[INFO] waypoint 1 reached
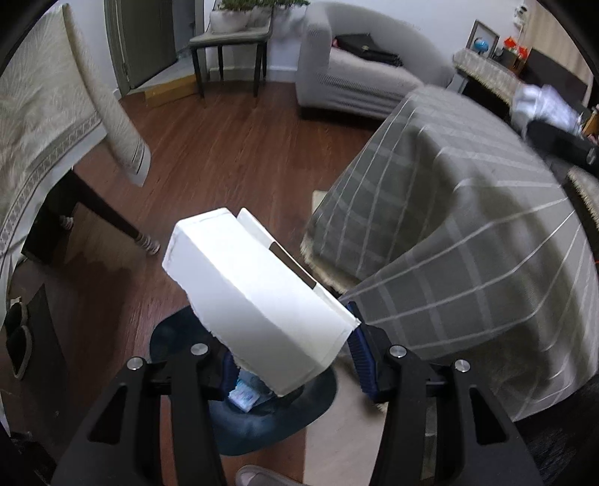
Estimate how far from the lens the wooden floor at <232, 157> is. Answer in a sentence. Along the camera's viewing axis, the wooden floor at <232, 157> is 84.2 cm out.
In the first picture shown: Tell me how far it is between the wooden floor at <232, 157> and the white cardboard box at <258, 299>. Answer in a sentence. distance from the wooden floor at <232, 157> to the white cardboard box at <258, 299> is roughly 89.0 cm
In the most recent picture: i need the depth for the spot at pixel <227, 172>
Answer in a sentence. Along the camera's viewing axis, the spot at pixel <227, 172> is 79.9 cm out.
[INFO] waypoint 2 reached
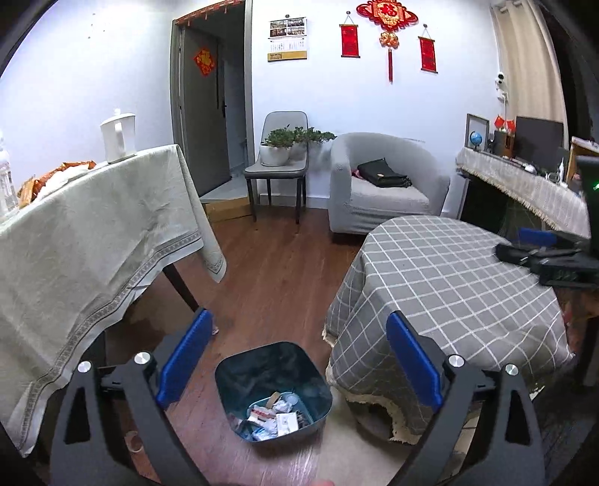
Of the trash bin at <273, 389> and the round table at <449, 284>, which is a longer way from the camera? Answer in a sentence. Between the trash bin at <273, 389> and the round table at <449, 284>, the greater distance from the camera belongs to the trash bin.
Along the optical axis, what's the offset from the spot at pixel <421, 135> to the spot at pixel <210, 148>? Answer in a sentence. The spot at pixel <210, 148> is more remote from the camera than the spot at pixel <421, 135> by 93.8 cm.
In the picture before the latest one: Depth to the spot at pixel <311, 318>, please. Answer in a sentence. In camera coordinates, the spot at pixel <311, 318> has a depth of 7.9 cm.
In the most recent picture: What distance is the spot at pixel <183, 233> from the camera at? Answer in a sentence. The distance from the camera to the spot at pixel <183, 233> comes out to 53.2 cm.
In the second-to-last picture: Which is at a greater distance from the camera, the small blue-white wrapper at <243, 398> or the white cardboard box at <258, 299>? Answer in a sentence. Between the small blue-white wrapper at <243, 398> and the white cardboard box at <258, 299>, the one lying at greater depth is the small blue-white wrapper.
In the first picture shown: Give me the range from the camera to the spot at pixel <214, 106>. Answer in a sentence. Measured from the camera, the spot at pixel <214, 106> is 105.6 cm away.
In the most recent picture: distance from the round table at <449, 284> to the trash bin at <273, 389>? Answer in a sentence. The direct distance between the round table at <449, 284> and the trash bin at <273, 389> works out to 59.3 cm.
